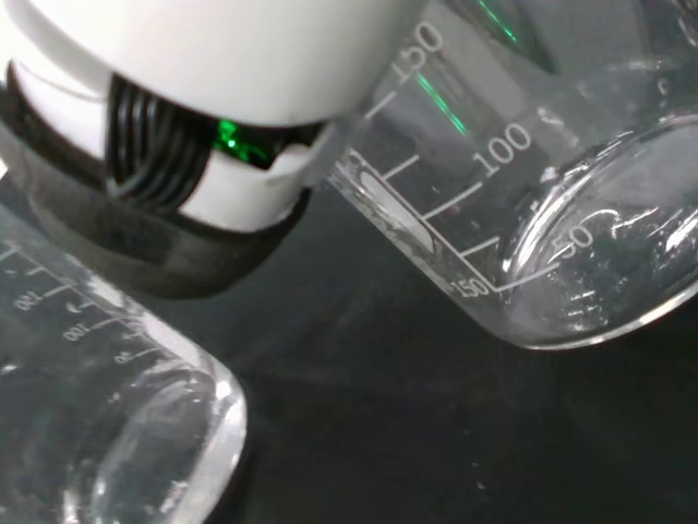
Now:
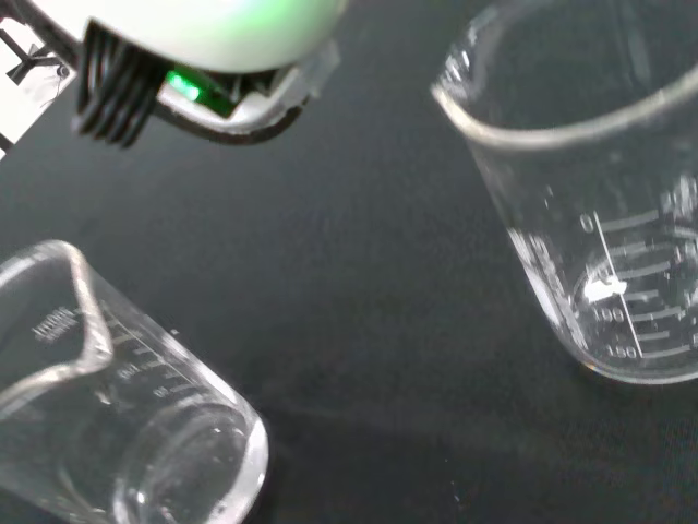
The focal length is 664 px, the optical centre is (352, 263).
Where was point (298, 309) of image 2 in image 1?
[292, 254]
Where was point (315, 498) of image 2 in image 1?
[298, 485]
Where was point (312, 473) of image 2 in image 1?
[296, 453]
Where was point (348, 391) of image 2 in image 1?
[344, 347]
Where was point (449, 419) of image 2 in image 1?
[472, 375]
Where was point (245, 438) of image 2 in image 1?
[215, 410]
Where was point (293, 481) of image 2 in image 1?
[273, 465]
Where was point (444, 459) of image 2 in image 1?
[464, 429]
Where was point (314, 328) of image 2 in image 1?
[309, 274]
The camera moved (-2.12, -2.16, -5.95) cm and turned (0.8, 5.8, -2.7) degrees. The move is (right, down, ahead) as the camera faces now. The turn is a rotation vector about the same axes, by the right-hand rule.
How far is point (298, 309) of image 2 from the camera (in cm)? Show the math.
In image 1: (292, 254)
Lens distortion: small
Corrected for the turn = (292, 254) rotated by (-0.8, -5.8, 2.7) degrees = (224, 259)
Parallax in x = 224 - 298 = -74 px
Pixels from centre = 224 - 352 = -128 px
Depth = (focal length * move right - pixels from centre * move ahead) / parallax = (664 * (-2.12) - (-128) * (-5.95)) / (-74) = (-1407.68 - 761.6) / (-74) = -2169.28 / (-74) = 29.3 cm
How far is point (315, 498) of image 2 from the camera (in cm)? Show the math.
In image 1: (298, 485)
Lens distortion: small
Corrected for the turn = (298, 485) rotated by (-0.8, -5.8, 2.7) degrees = (218, 494)
Parallax in x = 218 - 315 = -97 px
Pixels from centre = 218 - 352 = -134 px
Depth = (focal length * move right - pixels from centre * move ahead) / parallax = (664 * (-2.12) - (-134) * (-5.95)) / (-97) = (-1407.68 - 797.3) / (-97) = -2204.98 / (-97) = 22.7 cm
